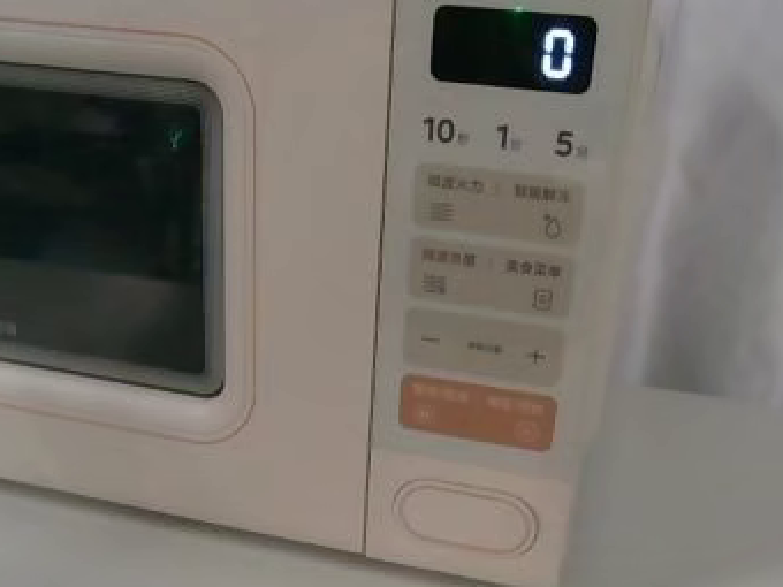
> How much is the width of the orange button seen at <477, 415>?
0.9 in
> Please estimate the real-world length of the orange button seen at <477, 415>, taking its longest visible dimension.
My estimate is 2.3 in.
> How far away from the viewer does the key panel seen at <487, 293> sit?
12.7 in from the camera.
> how far is the orange button seen at <477, 415> from the key panel seen at <487, 293> in real life
My estimate is 1.9 in.
